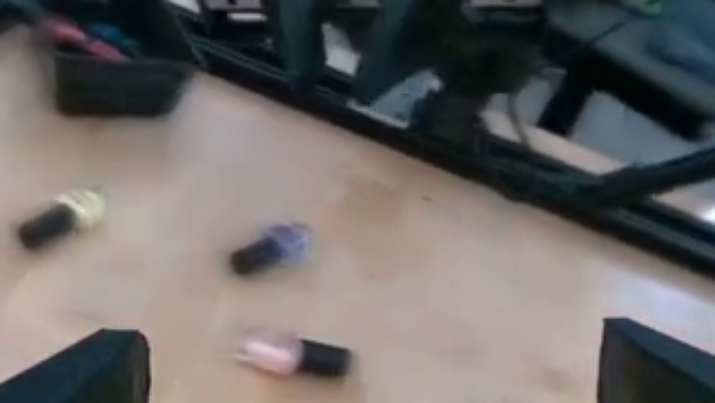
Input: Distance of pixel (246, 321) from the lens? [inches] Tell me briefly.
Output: Around 15.8 inches.
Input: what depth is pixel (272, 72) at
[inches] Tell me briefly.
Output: Its depth is about 25.0 inches.
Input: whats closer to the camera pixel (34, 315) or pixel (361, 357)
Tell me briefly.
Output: It's pixel (34, 315).
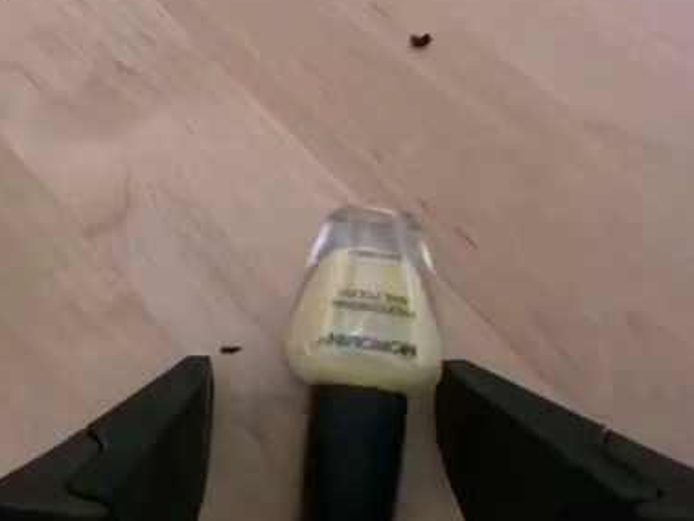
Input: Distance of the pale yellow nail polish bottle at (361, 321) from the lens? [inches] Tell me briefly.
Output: Around 3.7 inches.
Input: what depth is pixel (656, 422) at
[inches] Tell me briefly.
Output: Its depth is about 4.1 inches.
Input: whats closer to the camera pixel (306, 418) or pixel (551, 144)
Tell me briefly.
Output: It's pixel (306, 418).
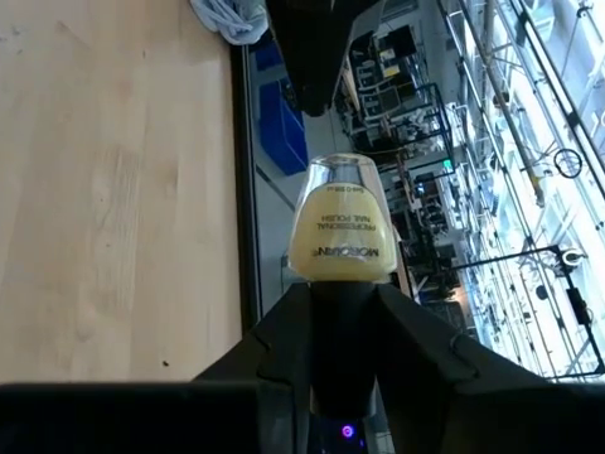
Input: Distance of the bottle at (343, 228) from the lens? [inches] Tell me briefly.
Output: Around 3.9 inches.
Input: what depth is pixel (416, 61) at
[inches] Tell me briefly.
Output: Its depth is about 186.5 inches.
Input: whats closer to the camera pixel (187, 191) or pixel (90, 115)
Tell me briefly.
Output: It's pixel (90, 115).
